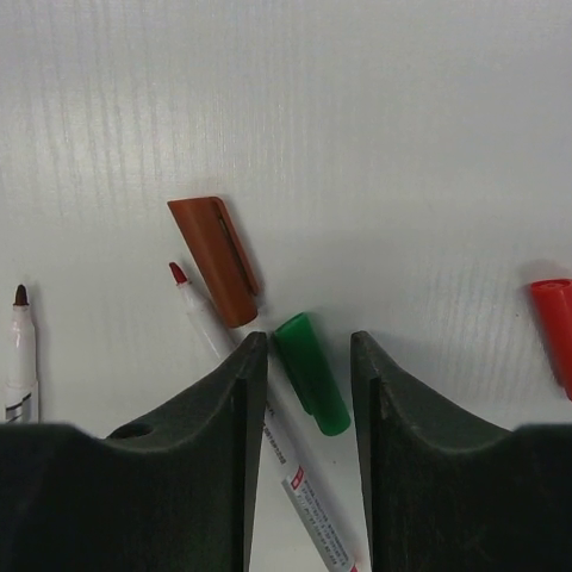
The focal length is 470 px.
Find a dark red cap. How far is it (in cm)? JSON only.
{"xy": [204, 221], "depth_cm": 13.3}
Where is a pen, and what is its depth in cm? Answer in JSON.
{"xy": [299, 483], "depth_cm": 16.2}
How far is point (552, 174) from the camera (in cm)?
12.9
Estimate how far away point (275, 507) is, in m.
0.173
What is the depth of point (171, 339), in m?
0.155
